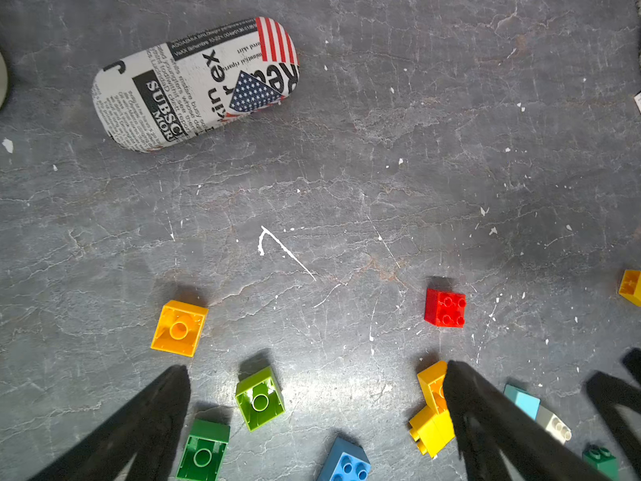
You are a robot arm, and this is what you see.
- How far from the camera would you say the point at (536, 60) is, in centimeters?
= 31.7
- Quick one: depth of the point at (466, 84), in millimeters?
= 294
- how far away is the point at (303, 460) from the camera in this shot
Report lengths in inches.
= 10.1
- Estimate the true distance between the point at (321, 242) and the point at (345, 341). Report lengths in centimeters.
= 9.4
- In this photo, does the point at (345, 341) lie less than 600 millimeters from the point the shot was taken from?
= yes
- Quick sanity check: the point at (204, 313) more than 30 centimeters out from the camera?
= no
